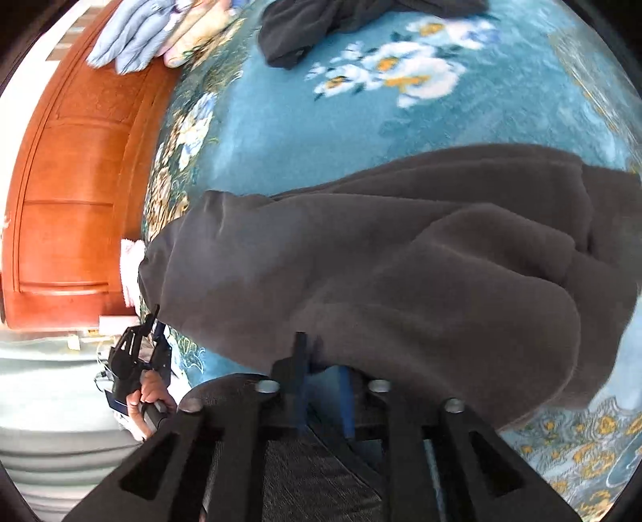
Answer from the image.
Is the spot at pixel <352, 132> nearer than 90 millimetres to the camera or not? No
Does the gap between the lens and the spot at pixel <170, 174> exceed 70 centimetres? No
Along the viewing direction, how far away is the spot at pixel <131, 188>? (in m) 0.612 metres
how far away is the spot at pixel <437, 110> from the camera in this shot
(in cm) 15.2 centimetres
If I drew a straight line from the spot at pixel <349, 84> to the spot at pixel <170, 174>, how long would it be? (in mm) 514 millimetres
